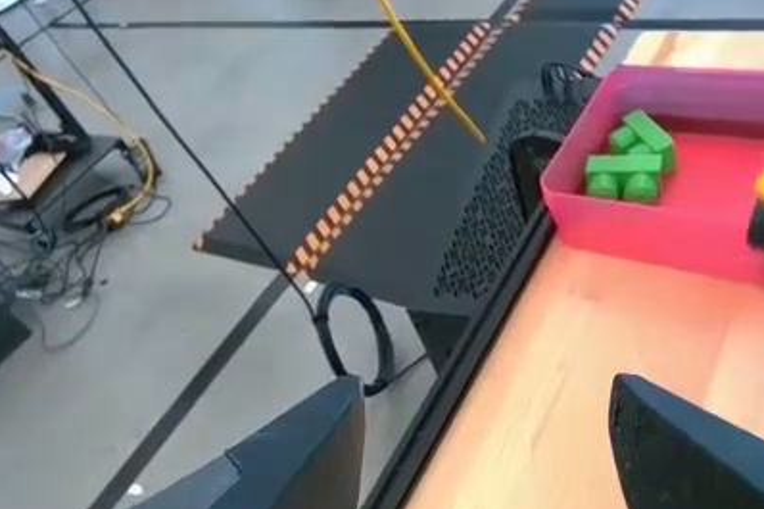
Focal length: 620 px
Input: For the pink tray seen at <686, 241>, what's the left/right correction for the gripper?
Output: right by 178 millimetres
Input: remaining fingertip advance to the pink tray seen at <686, 241>?
Output: approx. 353 millimetres
